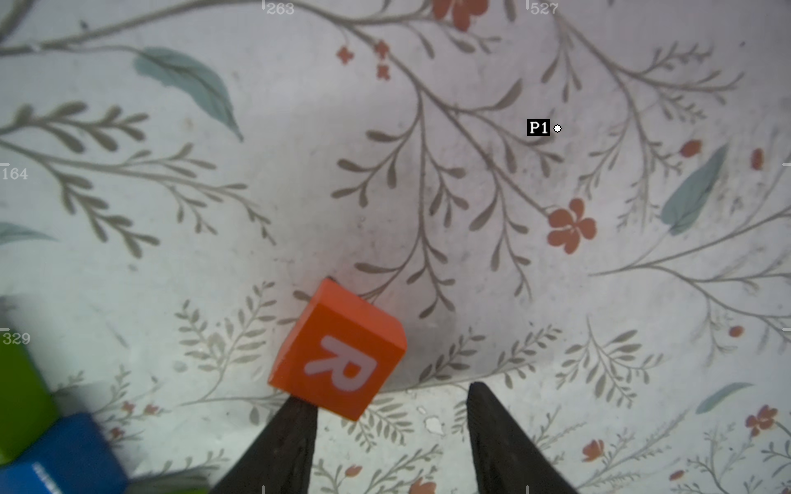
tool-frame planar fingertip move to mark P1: right by 5.2 cm; up by 7.9 cm
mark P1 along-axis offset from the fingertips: 3.2 cm
